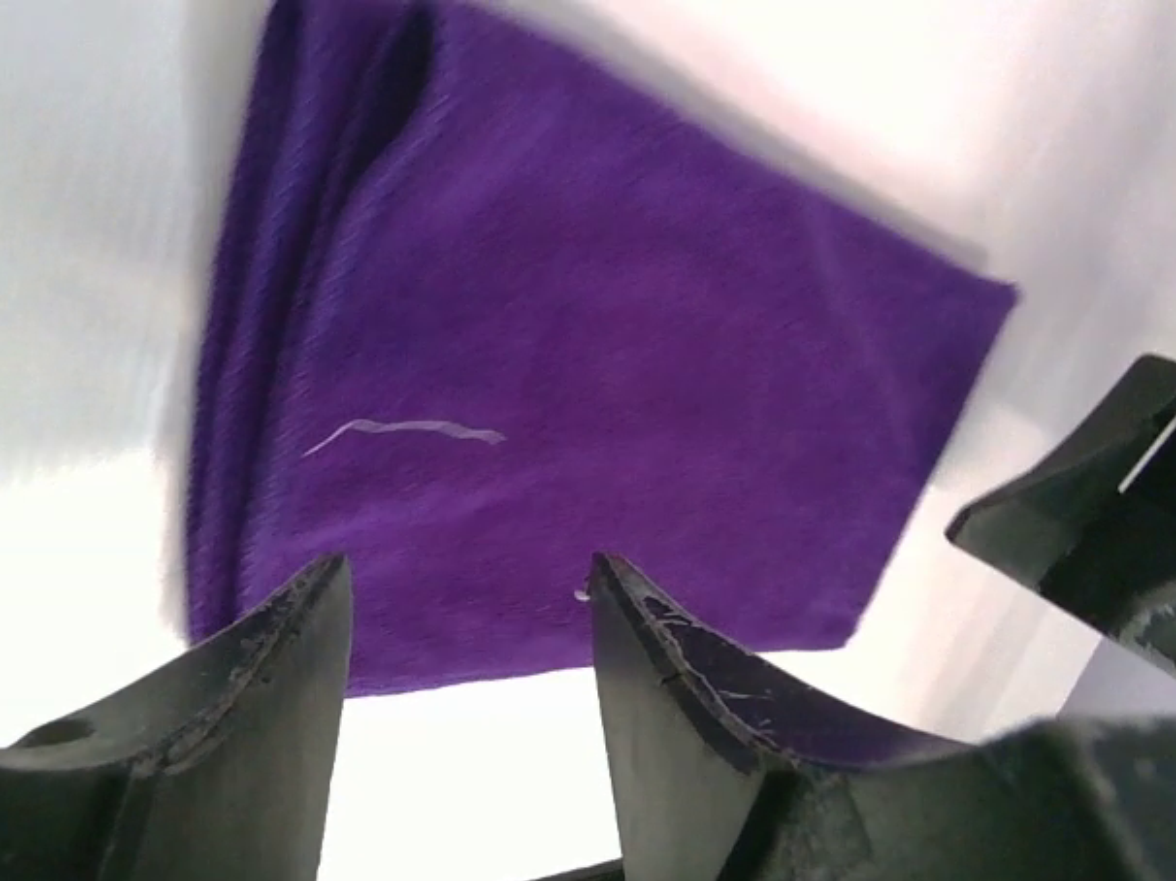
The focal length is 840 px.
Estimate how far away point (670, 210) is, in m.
0.20
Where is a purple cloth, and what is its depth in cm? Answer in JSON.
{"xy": [522, 270], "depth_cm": 18.7}
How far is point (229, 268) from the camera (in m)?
0.15
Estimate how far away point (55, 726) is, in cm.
7.5
